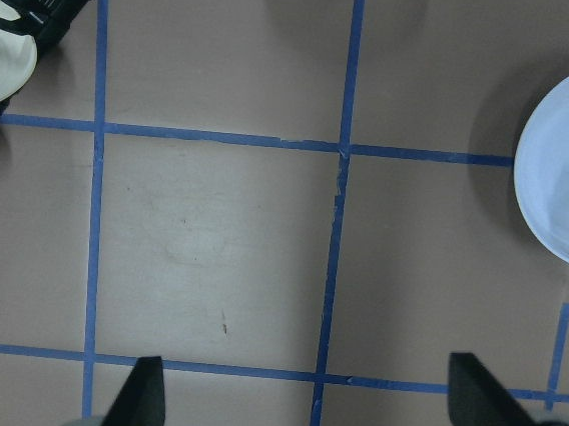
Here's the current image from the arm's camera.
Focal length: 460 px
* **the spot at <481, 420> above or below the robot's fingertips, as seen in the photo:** Below
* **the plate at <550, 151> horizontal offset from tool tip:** 26 centimeters to the right
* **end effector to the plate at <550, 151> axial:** 30 centimeters
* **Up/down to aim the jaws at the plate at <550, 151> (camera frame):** Up
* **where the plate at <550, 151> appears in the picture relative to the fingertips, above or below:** Above
